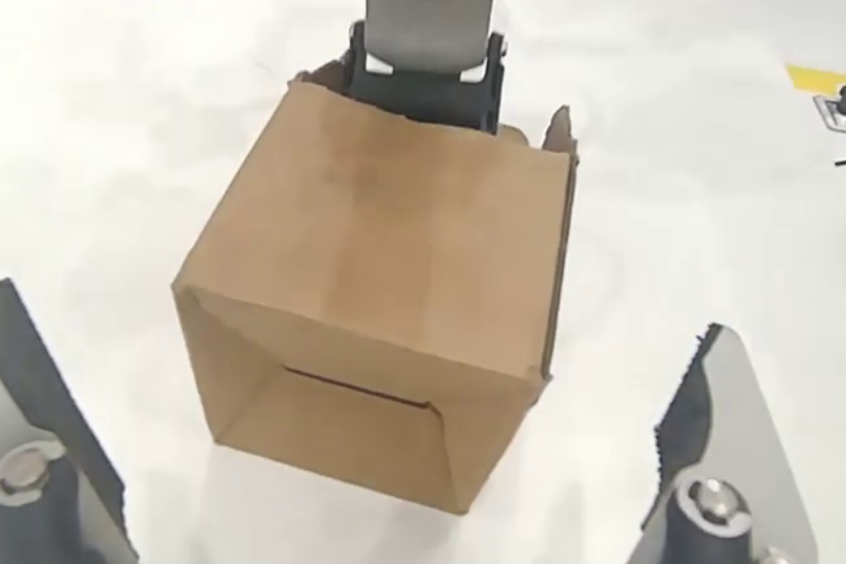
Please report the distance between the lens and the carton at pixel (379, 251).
14.4 centimetres.

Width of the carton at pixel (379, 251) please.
8.4 centimetres.

